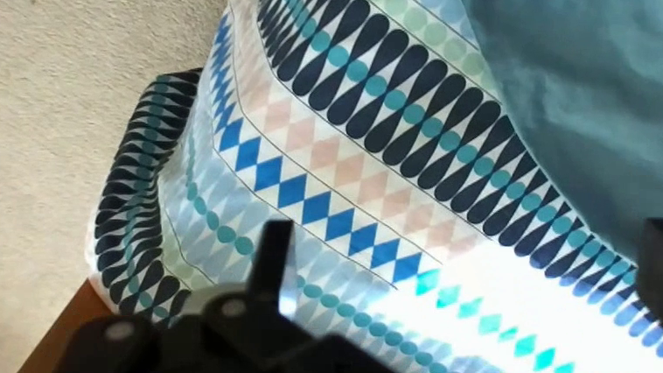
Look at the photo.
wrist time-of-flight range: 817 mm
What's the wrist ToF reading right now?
817 mm
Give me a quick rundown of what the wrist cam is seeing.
A patterned fabric, probably bedding, covers most of the view, with rows of diamonds, dots and teardrop shapes in blues, pink and teal. A plain teal cloth sits at the upper right and beige carpet shows on the left. Dark gripper parts are in the foreground, and bright light washes out the lower right of the fabric.
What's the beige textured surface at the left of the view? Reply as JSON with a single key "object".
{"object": "carpet"}
What distance separates point (240, 366) from the camera? A rough figure will do. Tell me briefly.
Point (240, 366) sits about 106 millimetres away.
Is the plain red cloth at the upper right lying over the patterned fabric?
The plain cloth at the upper right is teal, not red.
